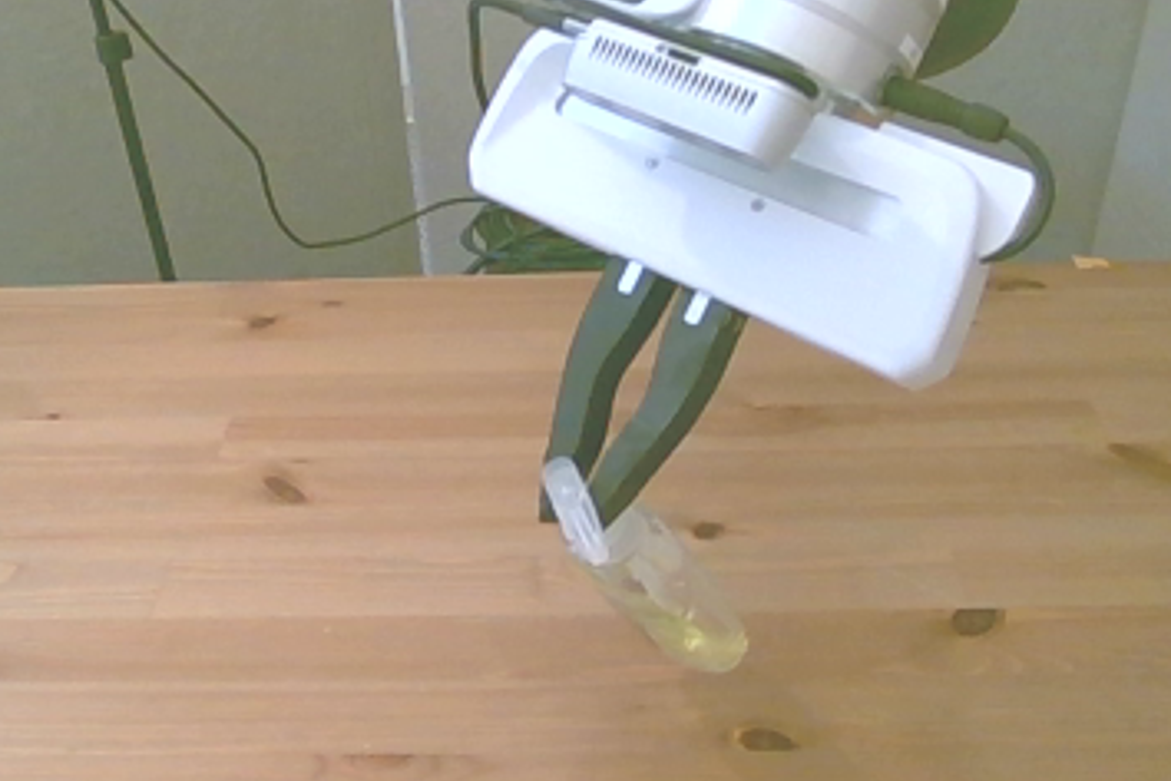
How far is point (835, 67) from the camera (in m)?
0.43
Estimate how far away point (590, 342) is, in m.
0.48
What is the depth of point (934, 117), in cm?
43.7
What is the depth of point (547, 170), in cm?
49.1
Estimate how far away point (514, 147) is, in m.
0.50
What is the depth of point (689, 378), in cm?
47.5
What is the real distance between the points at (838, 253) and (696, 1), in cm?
10.0
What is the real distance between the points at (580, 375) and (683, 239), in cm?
6.3
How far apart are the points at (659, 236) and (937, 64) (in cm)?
18.0
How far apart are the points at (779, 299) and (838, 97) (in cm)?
7.1
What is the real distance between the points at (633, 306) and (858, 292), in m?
0.09
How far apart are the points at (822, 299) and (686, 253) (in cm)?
5.3
